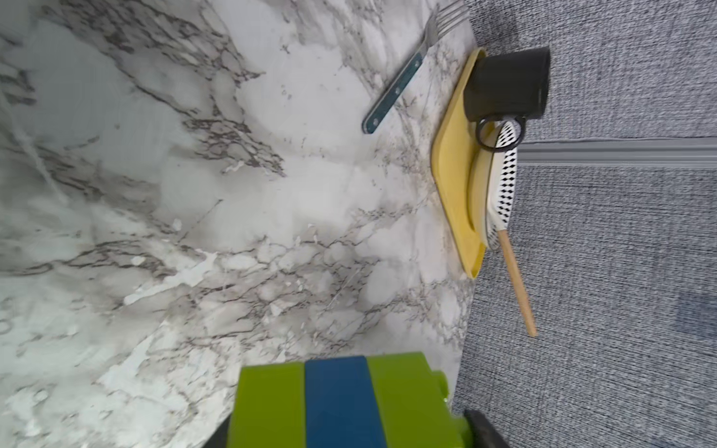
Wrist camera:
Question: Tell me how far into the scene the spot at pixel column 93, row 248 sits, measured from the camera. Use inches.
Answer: 5.1 inches.

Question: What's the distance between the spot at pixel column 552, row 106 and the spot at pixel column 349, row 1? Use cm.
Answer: 52.5 centimetres.

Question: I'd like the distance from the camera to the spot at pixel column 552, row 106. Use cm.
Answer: 62.1 centimetres.

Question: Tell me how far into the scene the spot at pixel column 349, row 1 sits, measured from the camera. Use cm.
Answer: 24.4 centimetres.

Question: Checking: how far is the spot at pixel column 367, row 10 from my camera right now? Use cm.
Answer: 26.3 centimetres.

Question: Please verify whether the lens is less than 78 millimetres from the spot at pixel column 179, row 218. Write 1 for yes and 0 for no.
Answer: 0

